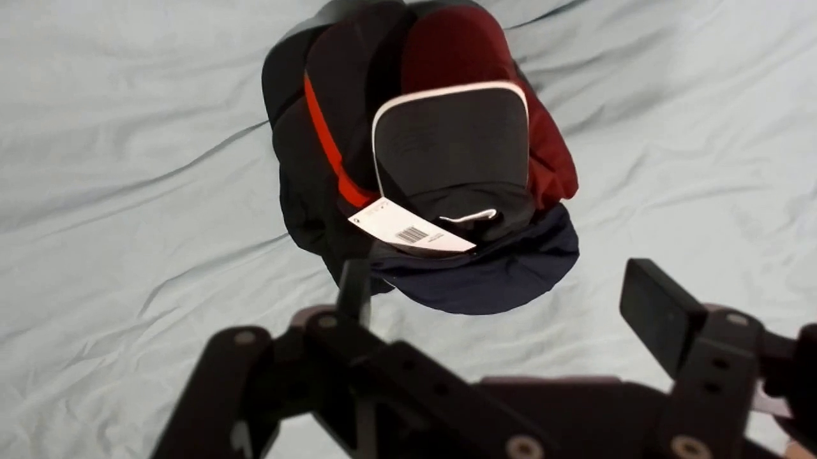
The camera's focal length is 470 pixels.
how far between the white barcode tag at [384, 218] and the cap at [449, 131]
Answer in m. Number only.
0.087

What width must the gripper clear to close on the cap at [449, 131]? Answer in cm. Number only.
12.0

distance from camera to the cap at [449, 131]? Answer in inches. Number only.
13.9

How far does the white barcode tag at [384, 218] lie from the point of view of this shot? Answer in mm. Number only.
381

